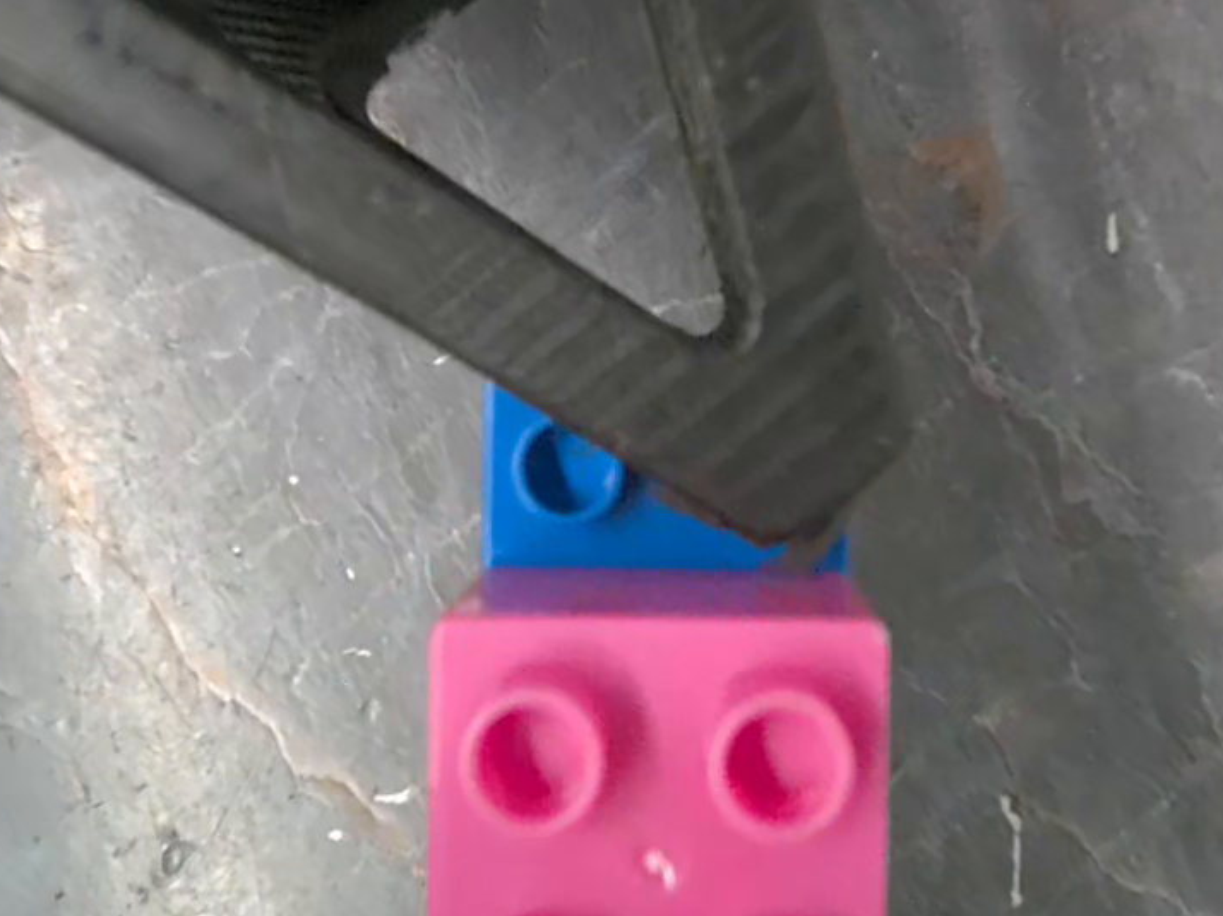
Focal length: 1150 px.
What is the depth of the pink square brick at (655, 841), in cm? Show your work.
Actual size ~ 3.1 cm
Edge pixels: (431, 839), (888, 845)
Size in the image = sqrt((888 - 431)**2 + (845 - 839)**2) = 457 px
Distance from the camera = focal length * actual size / size in the image = 1150 * 3.1 / 457 = 7.8 cm
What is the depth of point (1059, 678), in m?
0.179
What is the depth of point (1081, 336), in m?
0.183
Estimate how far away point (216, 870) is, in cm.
17.6
